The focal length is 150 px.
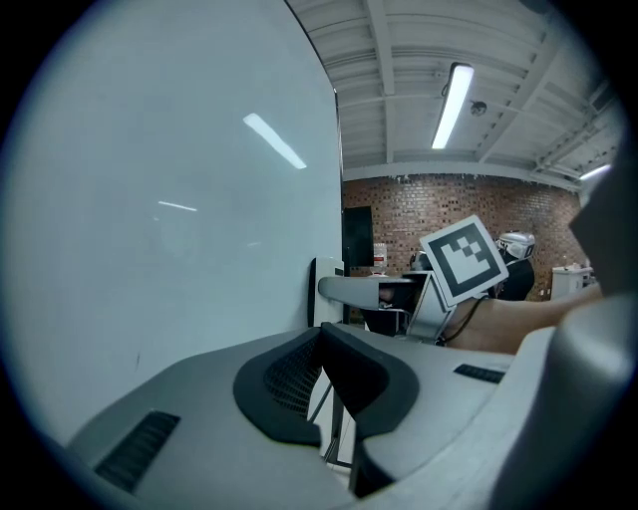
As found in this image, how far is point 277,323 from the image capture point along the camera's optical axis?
0.493 feet

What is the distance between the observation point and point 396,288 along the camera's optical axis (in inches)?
5.19

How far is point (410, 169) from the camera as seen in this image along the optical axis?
1.707 m

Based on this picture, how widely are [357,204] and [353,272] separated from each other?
93.0 cm

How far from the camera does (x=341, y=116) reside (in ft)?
4.219

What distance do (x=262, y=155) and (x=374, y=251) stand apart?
169.2 centimetres

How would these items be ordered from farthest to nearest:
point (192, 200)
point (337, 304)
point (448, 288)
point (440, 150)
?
point (440, 150)
point (337, 304)
point (448, 288)
point (192, 200)

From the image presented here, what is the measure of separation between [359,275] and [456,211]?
1542 mm

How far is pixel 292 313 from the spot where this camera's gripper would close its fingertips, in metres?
0.079

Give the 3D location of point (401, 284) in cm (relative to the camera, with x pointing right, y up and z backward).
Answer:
(7.8, -2.8, -13.0)

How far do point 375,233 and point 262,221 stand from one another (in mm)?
1949

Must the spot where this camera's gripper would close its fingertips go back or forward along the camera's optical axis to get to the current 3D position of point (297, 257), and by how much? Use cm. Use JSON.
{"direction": "forward", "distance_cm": 7.6}

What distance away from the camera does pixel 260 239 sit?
13.0 centimetres

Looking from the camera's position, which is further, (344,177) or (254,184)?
(344,177)

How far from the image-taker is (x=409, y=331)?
0.387ft

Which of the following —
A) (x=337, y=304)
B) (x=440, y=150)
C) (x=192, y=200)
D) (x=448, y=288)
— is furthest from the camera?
(x=440, y=150)

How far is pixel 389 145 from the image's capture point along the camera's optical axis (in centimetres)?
151.8

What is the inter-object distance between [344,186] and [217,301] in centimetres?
225.8

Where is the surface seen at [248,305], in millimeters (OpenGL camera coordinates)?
(-59, -43, -117)

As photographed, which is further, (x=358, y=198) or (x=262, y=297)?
(x=358, y=198)

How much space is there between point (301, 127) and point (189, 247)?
0.222 m

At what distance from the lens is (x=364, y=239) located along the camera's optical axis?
146.7cm

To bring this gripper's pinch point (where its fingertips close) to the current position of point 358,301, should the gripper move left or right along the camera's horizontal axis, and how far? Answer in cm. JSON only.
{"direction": "right", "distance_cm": 3.3}

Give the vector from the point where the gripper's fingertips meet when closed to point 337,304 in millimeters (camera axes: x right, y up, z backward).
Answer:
(18, -16, -90)

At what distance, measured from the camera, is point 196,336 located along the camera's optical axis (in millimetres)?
74

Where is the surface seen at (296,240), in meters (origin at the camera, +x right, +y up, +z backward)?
(-0.027, 0.017, -0.184)

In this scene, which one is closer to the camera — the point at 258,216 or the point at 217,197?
the point at 217,197
